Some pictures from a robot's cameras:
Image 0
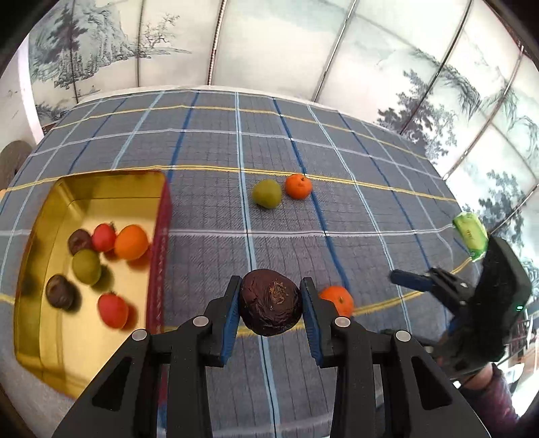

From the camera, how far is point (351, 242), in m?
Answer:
0.27 metres
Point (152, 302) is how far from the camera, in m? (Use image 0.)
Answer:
0.13 metres
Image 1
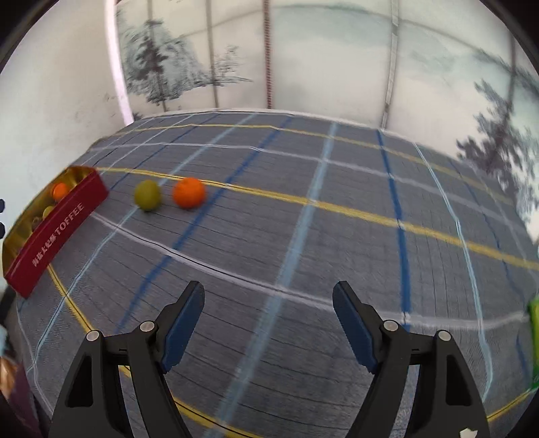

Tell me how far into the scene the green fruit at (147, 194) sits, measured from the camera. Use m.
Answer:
0.21 metres
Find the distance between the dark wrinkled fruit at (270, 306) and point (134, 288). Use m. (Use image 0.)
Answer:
0.16 metres
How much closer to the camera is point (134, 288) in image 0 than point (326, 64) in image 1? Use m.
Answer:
0.42 metres
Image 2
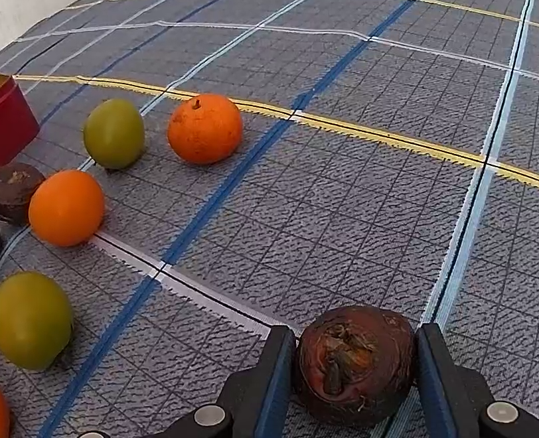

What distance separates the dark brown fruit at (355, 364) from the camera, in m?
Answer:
0.10 metres
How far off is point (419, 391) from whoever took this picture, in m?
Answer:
0.10 metres
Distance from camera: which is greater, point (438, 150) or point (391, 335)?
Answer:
point (438, 150)
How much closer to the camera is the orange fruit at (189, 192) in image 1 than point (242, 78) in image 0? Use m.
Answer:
0.52 metres
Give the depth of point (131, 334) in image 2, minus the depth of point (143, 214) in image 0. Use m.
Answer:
-0.07 metres
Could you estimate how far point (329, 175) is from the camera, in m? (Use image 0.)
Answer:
0.35 metres
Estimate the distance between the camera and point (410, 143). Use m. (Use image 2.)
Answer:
0.19 metres
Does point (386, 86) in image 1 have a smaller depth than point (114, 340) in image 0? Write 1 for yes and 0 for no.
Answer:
0
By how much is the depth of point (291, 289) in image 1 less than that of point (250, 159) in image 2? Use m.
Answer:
0.04 metres
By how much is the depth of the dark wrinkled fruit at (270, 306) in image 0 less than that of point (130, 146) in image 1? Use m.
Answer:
0.31 metres
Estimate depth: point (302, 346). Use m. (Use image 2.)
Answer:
0.11 metres
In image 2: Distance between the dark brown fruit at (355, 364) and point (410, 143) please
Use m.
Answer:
0.12 metres
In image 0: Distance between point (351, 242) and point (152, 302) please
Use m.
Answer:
0.25 metres
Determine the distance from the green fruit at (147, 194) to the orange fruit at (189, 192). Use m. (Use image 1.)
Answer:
0.05 metres
